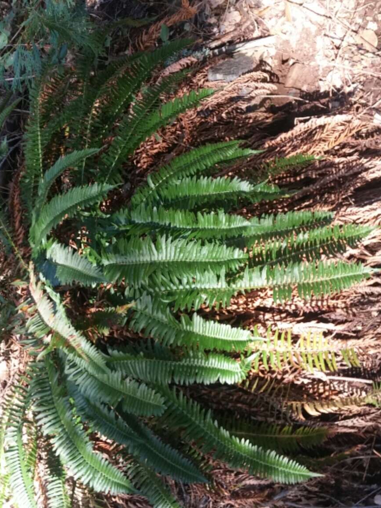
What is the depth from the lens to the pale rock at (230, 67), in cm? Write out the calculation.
Edge pixels: (208, 80), (255, 57)
Actual size across the line of sight ≈ 27.7 cm
Apparent size = sqrt((255 - 208)^2 + (80 - 57)^2) = 52 px
Focal length ≈ 560 px
Depth = focal length * actual size / apparent size = 560 * 27.7 / 52 = 298.3 cm
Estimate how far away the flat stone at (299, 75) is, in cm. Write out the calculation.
Edge pixels: (284, 78), (319, 78)
Actual size across the line of sight ≈ 17.9 cm
Apparent size = 319 - 284 = 35 px
Depth = focal length * actual size / apparent size = 560 * 17.9 / 35 = 286.4 cm
